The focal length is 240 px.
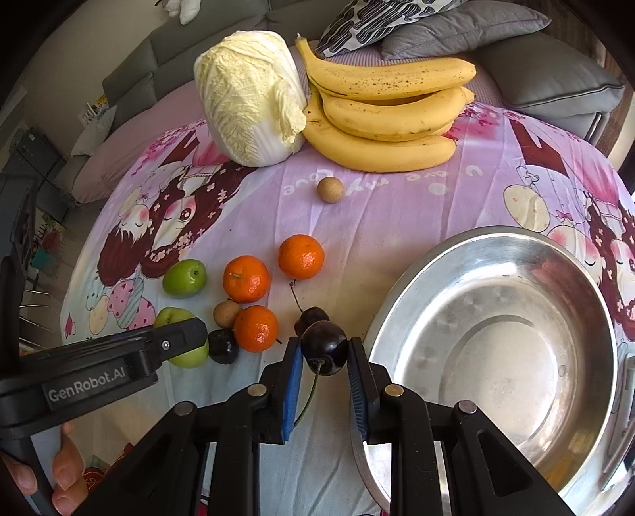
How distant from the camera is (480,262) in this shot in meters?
0.158

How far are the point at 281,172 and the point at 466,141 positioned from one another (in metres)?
0.227

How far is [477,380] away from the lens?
139mm

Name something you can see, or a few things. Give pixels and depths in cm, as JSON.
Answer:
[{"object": "dark cherry", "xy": [324, 351], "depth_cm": 10.8}, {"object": "steel basin", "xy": [493, 245], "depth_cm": 14.9}, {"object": "cartoon-print sheet", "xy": [397, 205], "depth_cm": 20.5}]

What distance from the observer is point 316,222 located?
0.721ft

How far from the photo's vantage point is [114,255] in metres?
0.290

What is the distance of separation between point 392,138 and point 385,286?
0.467 ft

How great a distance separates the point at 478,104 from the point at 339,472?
49.1cm

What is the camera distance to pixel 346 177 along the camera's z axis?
0.770ft

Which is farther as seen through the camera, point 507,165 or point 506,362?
point 507,165

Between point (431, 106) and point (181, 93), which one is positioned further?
point (181, 93)

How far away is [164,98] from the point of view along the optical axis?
76.3cm

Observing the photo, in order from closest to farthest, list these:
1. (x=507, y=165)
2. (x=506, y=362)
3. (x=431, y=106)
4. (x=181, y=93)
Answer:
1. (x=506, y=362)
2. (x=431, y=106)
3. (x=507, y=165)
4. (x=181, y=93)

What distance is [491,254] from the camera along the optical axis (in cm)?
15.3

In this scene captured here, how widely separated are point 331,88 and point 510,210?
0.667 ft

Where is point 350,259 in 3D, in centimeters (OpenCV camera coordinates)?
(2.3, -1.6, 19.8)

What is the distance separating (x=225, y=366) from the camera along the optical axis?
7.38 inches

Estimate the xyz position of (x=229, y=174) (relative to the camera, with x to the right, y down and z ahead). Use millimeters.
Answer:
(-121, -138, 282)
